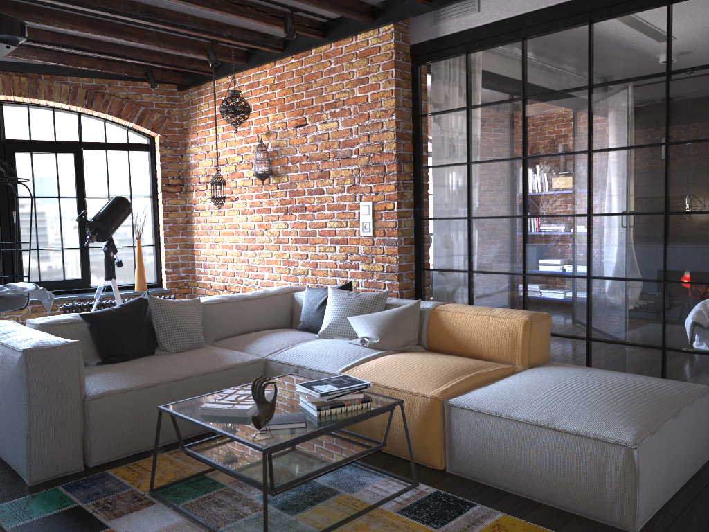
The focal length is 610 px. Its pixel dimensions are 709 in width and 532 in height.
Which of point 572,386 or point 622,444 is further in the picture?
point 572,386

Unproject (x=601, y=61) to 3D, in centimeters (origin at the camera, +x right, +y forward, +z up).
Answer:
(142, 354, 120)

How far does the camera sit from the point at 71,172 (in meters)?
40.1

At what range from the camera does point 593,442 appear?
2.38 meters

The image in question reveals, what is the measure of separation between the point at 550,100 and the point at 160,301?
8.93 ft

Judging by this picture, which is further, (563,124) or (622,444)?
(563,124)

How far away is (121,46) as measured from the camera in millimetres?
5196

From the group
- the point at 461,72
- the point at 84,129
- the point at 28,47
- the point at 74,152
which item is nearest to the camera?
the point at 461,72

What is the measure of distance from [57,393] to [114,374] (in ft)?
1.55

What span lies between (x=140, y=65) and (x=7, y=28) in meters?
2.75

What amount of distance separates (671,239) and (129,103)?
511cm

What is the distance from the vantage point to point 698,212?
10.6 feet

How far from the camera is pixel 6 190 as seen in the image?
5.95 meters

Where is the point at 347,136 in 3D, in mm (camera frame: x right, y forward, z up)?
(-56, 4748, 1029)

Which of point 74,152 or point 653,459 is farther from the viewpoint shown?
point 74,152

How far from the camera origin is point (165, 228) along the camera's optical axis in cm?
642

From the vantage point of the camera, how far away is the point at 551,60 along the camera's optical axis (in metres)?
3.75

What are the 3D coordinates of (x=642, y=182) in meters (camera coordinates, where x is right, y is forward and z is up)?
(1.61, 3.43, 0.49)

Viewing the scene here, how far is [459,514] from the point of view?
2.47 m

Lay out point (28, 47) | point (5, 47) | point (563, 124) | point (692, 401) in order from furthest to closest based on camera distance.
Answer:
point (28, 47)
point (563, 124)
point (5, 47)
point (692, 401)

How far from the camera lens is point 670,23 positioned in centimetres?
327

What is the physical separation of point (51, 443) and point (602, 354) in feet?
9.93

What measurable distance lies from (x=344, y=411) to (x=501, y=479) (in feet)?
2.53
